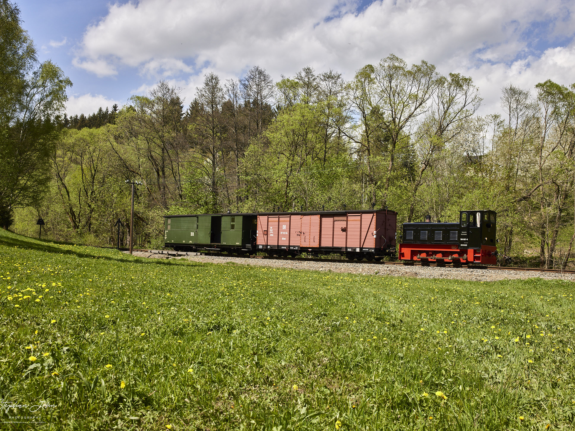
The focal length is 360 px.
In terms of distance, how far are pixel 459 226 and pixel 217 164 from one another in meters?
28.6

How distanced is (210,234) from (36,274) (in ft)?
79.4

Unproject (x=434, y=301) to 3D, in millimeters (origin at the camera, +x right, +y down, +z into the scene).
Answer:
(3903, 2262, 9394)

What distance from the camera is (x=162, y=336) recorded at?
502cm

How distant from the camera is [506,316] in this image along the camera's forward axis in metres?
7.50

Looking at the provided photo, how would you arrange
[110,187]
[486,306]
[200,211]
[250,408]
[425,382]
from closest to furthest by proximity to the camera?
1. [250,408]
2. [425,382]
3. [486,306]
4. [200,211]
5. [110,187]

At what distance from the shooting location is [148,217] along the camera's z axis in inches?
1868

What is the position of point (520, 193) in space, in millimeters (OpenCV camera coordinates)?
(21824, -2027, 33019)

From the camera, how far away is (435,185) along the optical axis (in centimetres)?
3423

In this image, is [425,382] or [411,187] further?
[411,187]

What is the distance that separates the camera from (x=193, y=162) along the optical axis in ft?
138

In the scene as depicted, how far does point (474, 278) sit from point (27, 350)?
58.9 feet

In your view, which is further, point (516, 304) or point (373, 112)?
point (373, 112)

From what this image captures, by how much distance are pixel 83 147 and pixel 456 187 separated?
154ft

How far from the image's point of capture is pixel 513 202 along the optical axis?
31.3 m

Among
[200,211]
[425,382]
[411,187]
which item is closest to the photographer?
[425,382]

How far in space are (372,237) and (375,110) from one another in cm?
1660

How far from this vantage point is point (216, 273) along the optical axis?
556 inches

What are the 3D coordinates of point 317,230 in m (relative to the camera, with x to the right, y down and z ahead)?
(2.31, 1.13, 27.31)

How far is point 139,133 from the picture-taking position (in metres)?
45.6

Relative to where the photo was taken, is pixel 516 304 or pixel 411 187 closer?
pixel 516 304

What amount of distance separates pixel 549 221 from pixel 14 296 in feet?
121

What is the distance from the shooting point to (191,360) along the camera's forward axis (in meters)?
4.22
